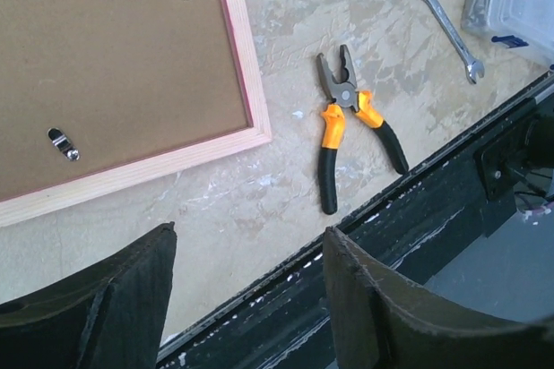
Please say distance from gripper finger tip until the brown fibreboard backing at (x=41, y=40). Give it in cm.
About 18.1 centimetres.
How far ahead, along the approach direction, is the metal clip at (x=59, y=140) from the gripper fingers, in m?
About 0.092 metres.
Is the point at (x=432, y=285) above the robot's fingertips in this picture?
No.
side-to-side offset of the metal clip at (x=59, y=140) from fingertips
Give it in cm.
12.3 centimetres left.
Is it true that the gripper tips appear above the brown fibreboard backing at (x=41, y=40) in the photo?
No.
